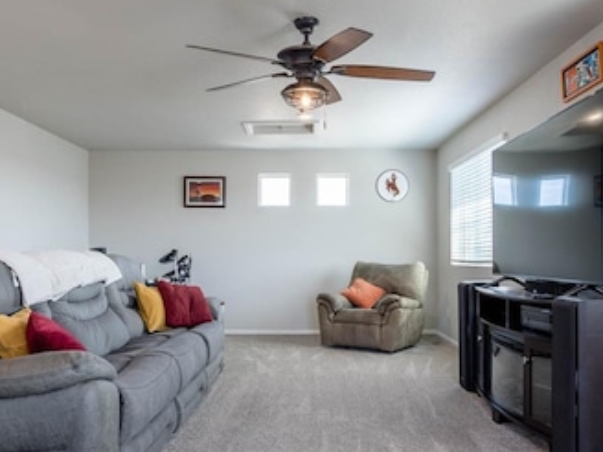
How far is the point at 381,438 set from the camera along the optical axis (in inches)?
111

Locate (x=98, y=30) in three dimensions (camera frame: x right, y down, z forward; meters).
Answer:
(-1.27, -1.20, 3.31)

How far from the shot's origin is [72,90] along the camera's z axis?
177 inches

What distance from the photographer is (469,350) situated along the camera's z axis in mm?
3837

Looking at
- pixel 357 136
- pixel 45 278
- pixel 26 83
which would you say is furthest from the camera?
pixel 357 136

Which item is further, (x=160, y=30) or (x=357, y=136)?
(x=357, y=136)

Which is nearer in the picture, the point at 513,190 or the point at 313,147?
the point at 513,190

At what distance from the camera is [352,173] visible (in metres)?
6.94

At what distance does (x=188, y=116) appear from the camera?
5.28m

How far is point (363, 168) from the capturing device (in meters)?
6.94

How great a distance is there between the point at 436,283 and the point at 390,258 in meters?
0.69

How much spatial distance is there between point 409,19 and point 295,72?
74cm

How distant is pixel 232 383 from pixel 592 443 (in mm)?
2712

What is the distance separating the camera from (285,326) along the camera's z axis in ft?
22.4

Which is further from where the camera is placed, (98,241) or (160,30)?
(98,241)

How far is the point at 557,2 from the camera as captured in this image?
2.99 m

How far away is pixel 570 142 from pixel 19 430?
2.98m

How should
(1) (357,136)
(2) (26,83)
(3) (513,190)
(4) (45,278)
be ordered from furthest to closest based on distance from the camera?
(1) (357,136) > (2) (26,83) > (3) (513,190) > (4) (45,278)

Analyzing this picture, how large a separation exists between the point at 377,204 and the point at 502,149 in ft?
11.0

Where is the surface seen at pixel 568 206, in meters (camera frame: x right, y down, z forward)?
(1.47, -0.09, 2.83)

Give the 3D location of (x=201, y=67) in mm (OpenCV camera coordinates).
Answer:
(-744, -1156, 3913)

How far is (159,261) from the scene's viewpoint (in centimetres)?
684

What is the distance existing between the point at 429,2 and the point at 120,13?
176 centimetres
